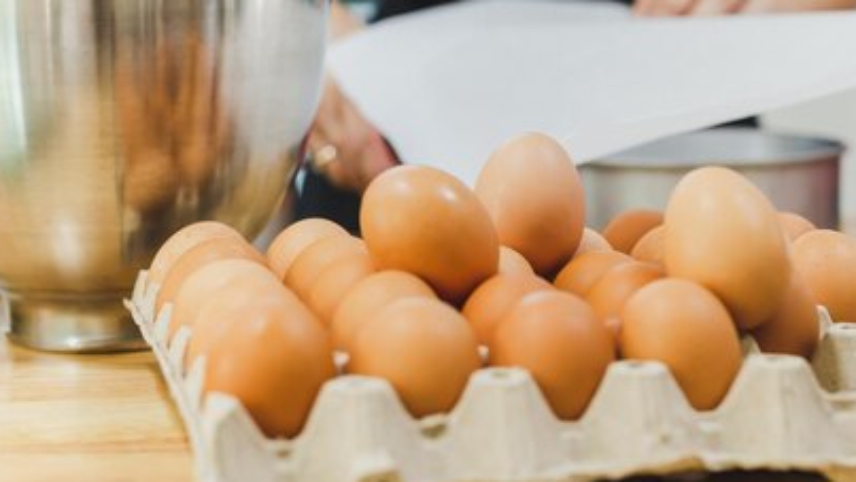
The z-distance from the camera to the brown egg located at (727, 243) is 882 mm.
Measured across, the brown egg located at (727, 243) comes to 43 mm.
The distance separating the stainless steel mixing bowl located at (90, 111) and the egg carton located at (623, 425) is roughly 310 mm.
